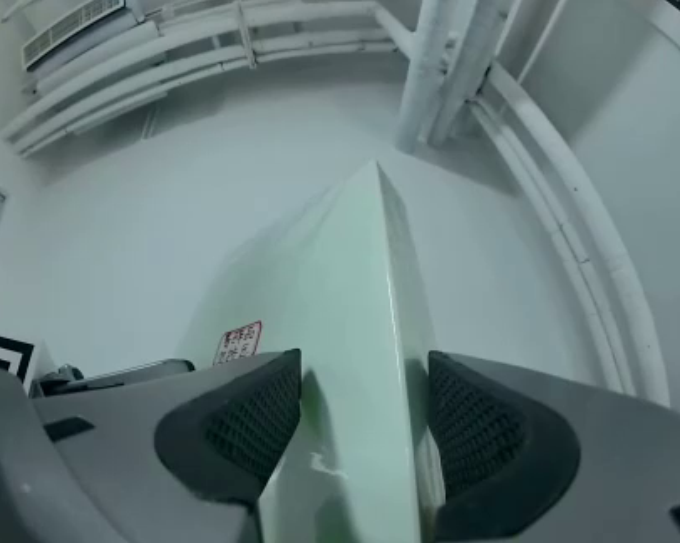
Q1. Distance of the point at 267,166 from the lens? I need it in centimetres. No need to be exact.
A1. roughly 120 cm

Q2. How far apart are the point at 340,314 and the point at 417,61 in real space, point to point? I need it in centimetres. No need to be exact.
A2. roughly 105 cm

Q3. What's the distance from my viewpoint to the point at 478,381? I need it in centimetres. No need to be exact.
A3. roughly 7 cm

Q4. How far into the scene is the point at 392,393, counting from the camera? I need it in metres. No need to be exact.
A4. roughly 0.09 m

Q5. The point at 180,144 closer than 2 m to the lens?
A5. yes

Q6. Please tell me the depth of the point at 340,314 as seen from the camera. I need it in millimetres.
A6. roughly 115 mm

